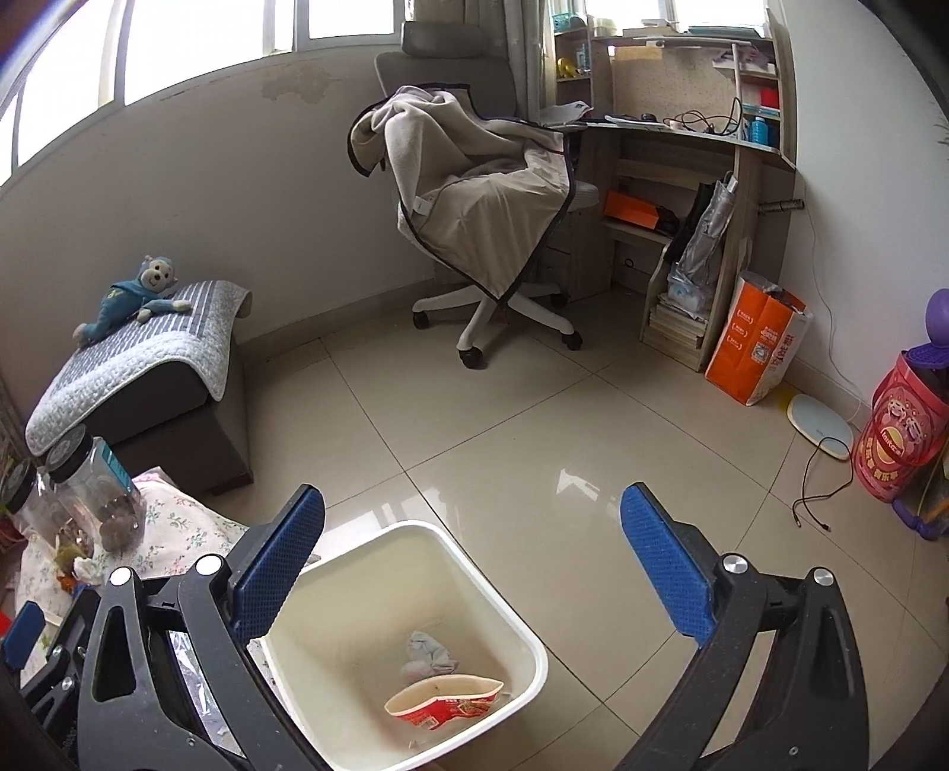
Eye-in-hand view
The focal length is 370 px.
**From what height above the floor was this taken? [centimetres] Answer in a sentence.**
It's 59.9 cm up.

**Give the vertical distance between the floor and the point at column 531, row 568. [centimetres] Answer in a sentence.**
It's 0.0 cm up.

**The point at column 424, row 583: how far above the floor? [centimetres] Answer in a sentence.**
Its height is 18.4 cm.

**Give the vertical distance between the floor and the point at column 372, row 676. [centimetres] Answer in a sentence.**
It's 2.9 cm up.

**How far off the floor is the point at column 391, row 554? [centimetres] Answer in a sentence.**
Its height is 24.9 cm.

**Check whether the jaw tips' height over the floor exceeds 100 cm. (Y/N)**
N

